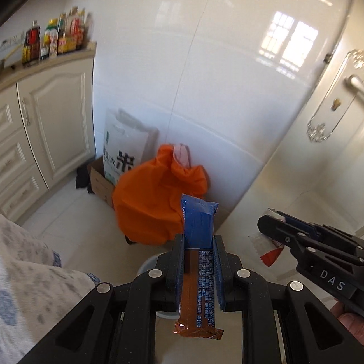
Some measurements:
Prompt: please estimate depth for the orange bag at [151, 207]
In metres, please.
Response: 0.604 metres.

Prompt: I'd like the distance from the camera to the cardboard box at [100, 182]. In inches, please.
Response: 36.7 inches.

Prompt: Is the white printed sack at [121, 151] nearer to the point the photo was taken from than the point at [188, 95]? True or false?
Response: False.

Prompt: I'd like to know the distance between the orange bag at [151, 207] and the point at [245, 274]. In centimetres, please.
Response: 55.4 centimetres.

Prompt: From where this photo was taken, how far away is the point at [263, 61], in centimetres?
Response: 36.0 centimetres.

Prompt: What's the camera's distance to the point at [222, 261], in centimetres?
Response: 8.2 centimetres.

